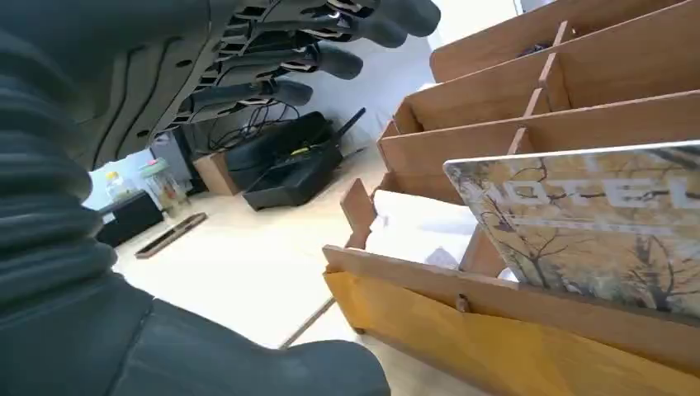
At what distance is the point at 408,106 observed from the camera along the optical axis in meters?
0.26

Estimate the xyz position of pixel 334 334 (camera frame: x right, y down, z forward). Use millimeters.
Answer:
(-9, 92, 244)

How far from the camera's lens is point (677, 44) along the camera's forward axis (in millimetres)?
149

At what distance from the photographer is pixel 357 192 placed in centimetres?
23.4

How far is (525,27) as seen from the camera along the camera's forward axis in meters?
0.21

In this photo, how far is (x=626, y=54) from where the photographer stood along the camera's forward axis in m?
0.16

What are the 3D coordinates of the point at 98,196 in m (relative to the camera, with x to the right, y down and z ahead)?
(-0.794, -0.011, 1.128)

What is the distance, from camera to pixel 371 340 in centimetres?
22.2

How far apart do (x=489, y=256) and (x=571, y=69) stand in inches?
4.38

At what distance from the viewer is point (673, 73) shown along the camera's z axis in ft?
0.51

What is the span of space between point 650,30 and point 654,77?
21 millimetres

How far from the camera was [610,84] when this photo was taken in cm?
17.1

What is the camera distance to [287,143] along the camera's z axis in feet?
2.46

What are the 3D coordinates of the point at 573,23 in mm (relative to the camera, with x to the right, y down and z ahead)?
(121, -95, 191)
